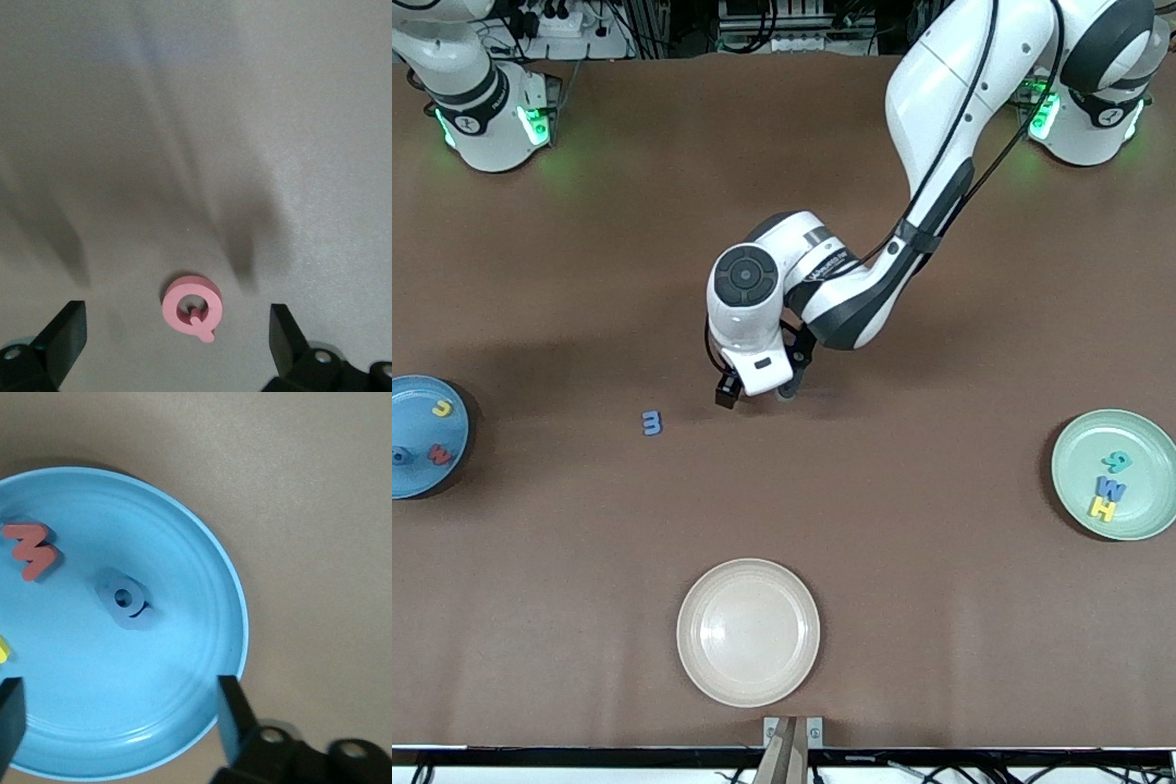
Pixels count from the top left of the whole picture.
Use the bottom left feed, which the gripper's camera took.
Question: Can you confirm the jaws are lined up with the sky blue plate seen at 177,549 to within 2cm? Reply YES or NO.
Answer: NO

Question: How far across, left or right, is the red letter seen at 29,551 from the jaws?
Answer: 5.7cm left, approximately.

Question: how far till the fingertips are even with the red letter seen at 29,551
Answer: 7.7cm ahead.

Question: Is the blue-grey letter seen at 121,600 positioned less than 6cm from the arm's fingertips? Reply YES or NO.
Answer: NO

